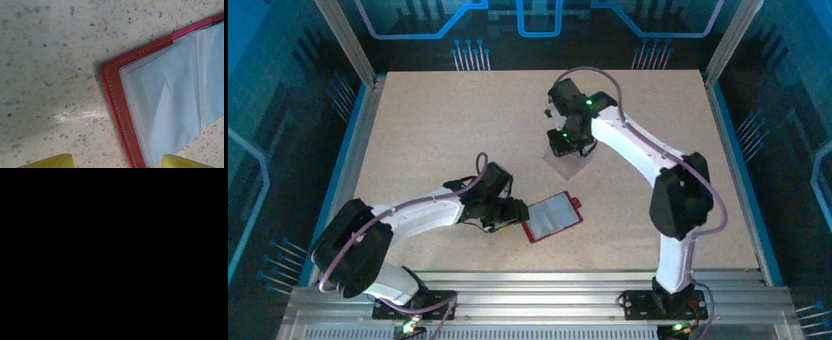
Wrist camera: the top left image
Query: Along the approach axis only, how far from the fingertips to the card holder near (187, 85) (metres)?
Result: 0.061 metres
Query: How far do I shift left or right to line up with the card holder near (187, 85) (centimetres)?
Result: 5.5 centimetres right
